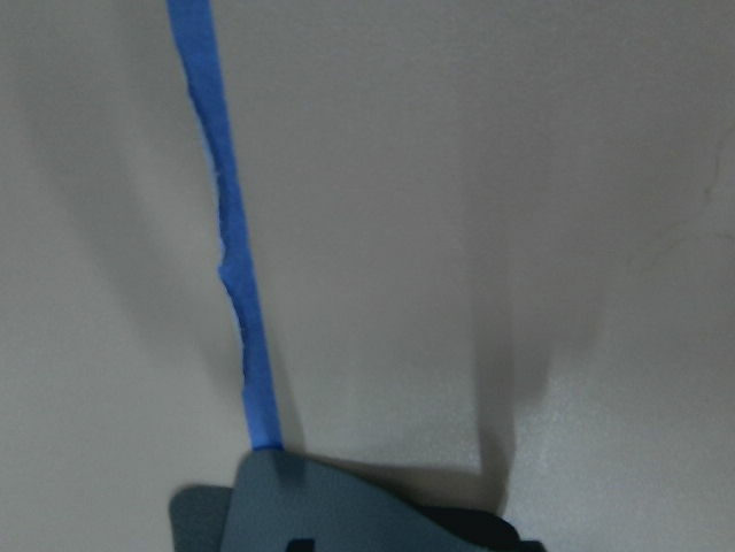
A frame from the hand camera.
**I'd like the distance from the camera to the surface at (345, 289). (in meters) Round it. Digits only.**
0.15

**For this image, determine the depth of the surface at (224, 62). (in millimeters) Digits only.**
126

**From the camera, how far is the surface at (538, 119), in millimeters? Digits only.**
126

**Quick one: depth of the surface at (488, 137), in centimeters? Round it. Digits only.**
13

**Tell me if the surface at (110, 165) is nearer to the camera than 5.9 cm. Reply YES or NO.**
NO.

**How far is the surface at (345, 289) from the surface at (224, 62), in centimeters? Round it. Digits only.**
6

